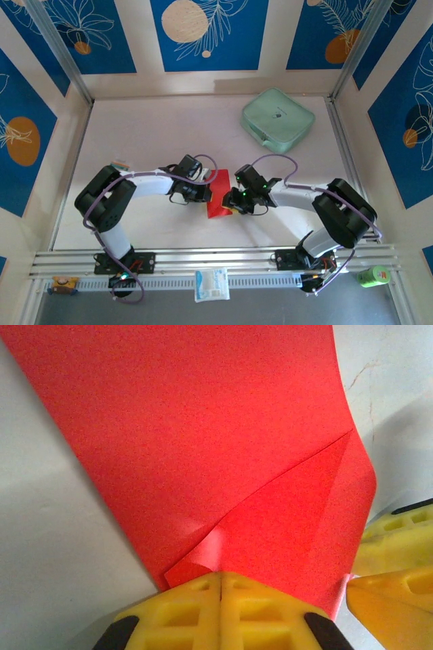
Q1. In this image, is the red paper sheet at (x=203, y=426) less than 1.5 inches from the tips of the fingers?
a: Yes b: No
A1. b: No

